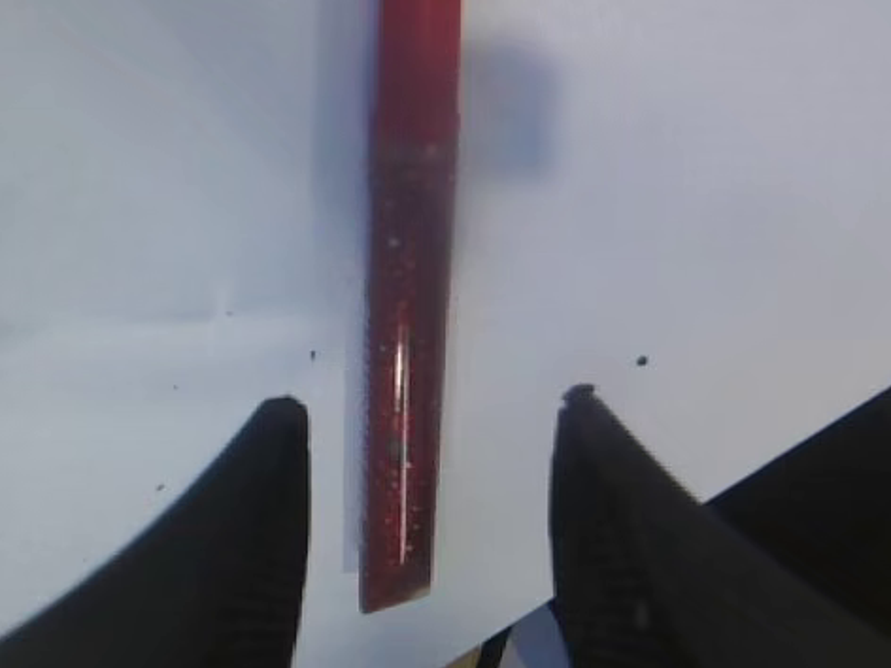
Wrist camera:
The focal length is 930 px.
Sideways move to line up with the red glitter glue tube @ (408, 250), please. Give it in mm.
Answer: left 4
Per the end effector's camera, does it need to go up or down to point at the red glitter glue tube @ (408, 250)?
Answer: up
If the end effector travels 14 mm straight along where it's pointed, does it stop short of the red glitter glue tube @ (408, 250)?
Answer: Yes
